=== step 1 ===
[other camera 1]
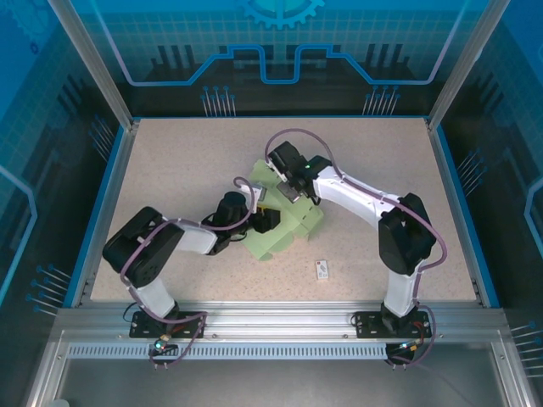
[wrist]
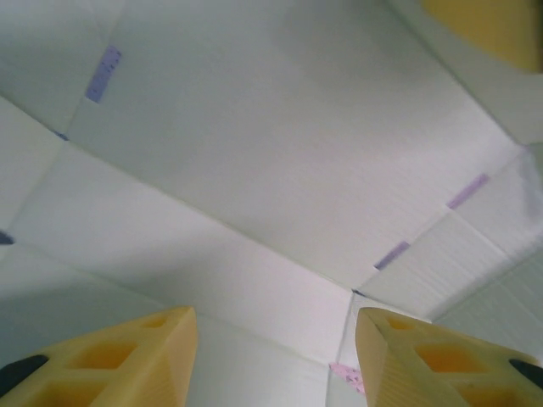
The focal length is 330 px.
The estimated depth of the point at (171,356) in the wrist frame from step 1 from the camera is 7 cm.
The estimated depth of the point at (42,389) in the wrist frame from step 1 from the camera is 6 cm.
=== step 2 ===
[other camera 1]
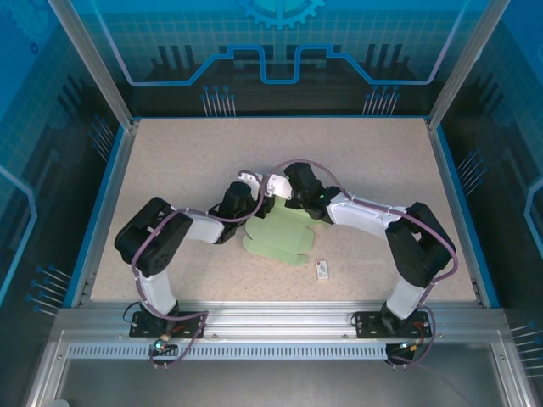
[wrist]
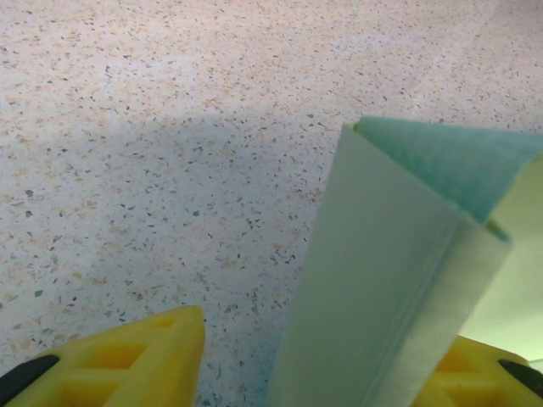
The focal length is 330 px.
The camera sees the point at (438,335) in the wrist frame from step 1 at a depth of 7 cm.
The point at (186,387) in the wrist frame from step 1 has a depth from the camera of 9 cm.
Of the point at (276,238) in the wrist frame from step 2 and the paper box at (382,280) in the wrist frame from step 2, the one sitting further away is the point at (276,238) in the wrist frame from step 2.
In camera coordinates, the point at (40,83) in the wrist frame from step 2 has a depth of 20 cm.
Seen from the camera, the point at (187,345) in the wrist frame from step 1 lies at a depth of 9 cm.
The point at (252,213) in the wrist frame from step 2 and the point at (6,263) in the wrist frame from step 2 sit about 11 cm from each other.
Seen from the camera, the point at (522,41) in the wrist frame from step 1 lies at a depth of 7 cm.
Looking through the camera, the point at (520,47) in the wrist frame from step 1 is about 7 cm away.
